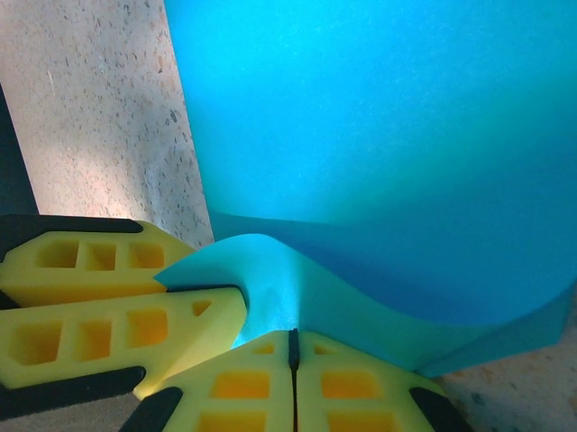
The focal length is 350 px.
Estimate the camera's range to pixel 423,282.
Roughly 2.5 in from the viewpoint.
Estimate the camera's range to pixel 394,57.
Roughly 2.2 in from the viewpoint.
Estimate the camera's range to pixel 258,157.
Roughly 3.5 in from the viewpoint.
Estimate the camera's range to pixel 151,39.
Roughly 4.7 in from the viewpoint.
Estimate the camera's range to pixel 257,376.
Roughly 2.7 in from the viewpoint.
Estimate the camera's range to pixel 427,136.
Roughly 2.2 in from the viewpoint.
